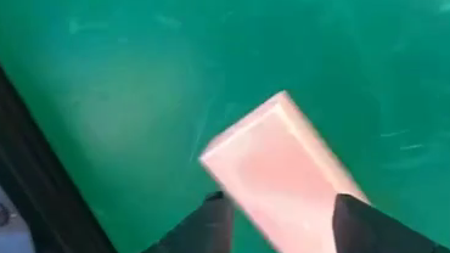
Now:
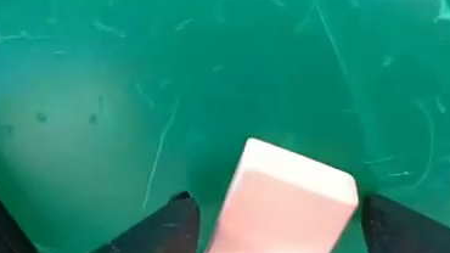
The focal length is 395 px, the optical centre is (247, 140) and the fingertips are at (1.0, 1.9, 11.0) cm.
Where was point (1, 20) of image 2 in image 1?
[78, 13]
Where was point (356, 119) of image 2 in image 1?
[373, 98]
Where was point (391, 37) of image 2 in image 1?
[402, 25]
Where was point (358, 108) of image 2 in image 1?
[373, 88]
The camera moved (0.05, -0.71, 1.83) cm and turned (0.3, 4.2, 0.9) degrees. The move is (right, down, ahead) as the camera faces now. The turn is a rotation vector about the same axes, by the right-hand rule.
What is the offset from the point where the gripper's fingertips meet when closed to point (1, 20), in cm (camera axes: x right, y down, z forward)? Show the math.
Same point in image 1: (78, 13)
Lens distortion: small
With the camera's turn undone = (78, 13) rotated by (-0.3, -4.2, -0.9) degrees = (41, 14)
Shift in x = 41 - 1 = 40 px
Pixels from centre = 41 - 247 = -206 px
Depth = (focal length * move right - pixels from centre * move ahead) / shift = (395 * 0.05 - (-206) * 1.83) / 40 = (19.75 - (-376.98)) / 40 = 396.73 / 40 = 9.9 cm
Right of the camera = (x - centre x) * depth / focal length = (1 - 247) * 9.9 / 395 = -6.2 cm
Down from the camera = (y - centre y) * depth / focal length = (20 - 140) * 9.9 / 395 = -3.0 cm
From the fingertips = (right, down, depth) - fingertips = (-6.2, -3.0, 9.9) - (1.0, 1.9, 11.0) = (-7.2, -4.9, -1.1) cm
Would closing now pinch that exact spot? no
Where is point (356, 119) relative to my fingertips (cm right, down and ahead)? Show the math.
Same point in image 1: (373, 98)
Lens distortion: small
With the camera's turn undone = (373, 98) rotated by (-0.3, -4.2, -0.9) degrees = (341, 99)
Shift in y = 99 - 119 = -20 px
Pixels from centre = 99 - 140 = -41 px
Depth = (focal length * move down - pixels from centre * move ahead) / shift = (395 * (-0.71) - (-41) * 1.83) / (-20) = (-280.45 - (-75.03)) / (-20) = -205.42 / (-20) = 10.3 cm
Right of the camera = (x - centre x) * depth / focal length = (356 - 247) * 10.3 / 395 = 2.8 cm
Down from the camera = (y - centre y) * depth / focal length = (119 - 140) * 10.3 / 395 = -0.5 cm
From the fingertips = (right, down, depth) - fingertips = (2.8, -0.5, 10.3) - (1.0, 1.9, 11.0) = (1.8, -2.4, -0.7) cm
Would closing now pinch that exact spot? no
